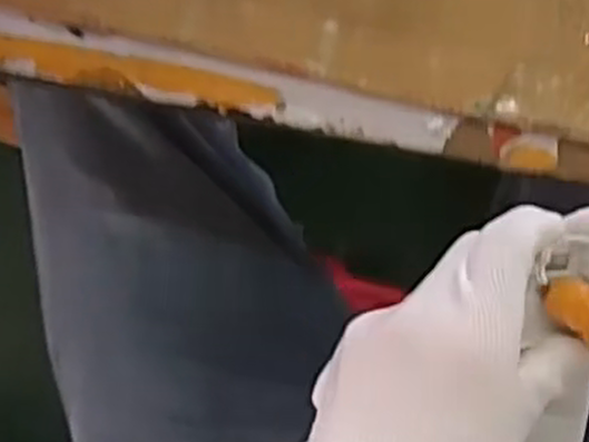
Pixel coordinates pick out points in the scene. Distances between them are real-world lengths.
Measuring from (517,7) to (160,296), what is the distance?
27.9 centimetres

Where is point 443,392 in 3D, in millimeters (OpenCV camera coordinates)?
(50, 55, 281)

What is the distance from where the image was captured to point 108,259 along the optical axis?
1.791 ft

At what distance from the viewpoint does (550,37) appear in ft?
1.227

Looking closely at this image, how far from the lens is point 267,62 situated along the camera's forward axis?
1.273ft

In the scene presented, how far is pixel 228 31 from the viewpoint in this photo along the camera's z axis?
0.390 meters

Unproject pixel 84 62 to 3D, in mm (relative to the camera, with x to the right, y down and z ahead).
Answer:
(-93, -74, 401)

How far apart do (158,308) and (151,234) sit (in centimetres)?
4.5

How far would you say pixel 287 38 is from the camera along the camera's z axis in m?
0.387

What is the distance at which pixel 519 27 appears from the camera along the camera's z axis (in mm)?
375

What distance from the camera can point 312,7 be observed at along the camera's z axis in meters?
0.385

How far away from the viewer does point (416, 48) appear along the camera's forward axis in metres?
0.382

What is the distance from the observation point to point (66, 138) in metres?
0.570

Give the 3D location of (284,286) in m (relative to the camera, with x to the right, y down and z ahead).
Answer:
(-0.003, 0.040, 0.560)
